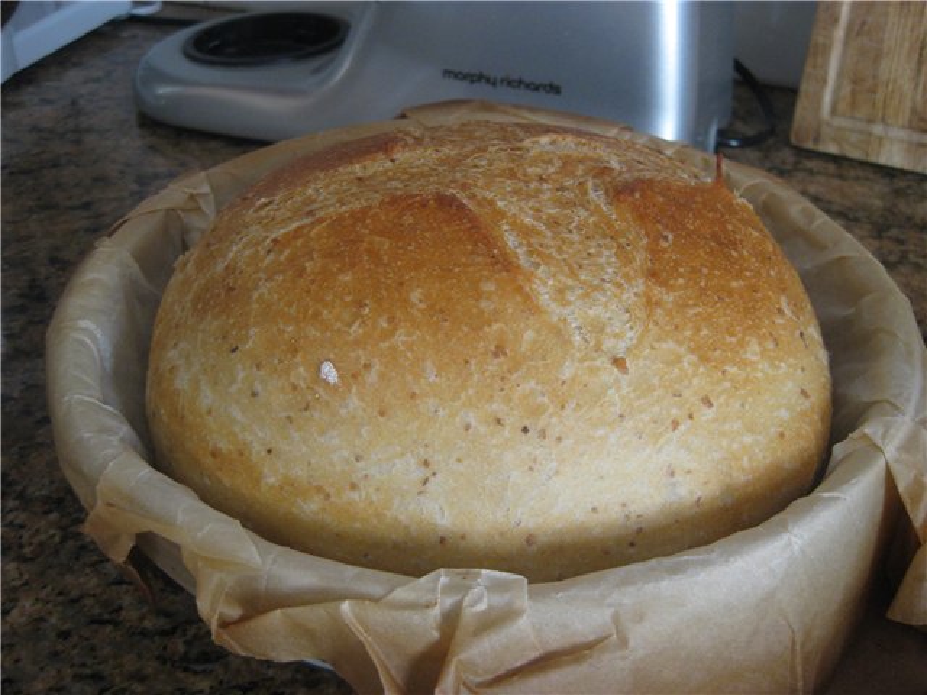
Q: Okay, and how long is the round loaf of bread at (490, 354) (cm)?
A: 21.5 centimeters
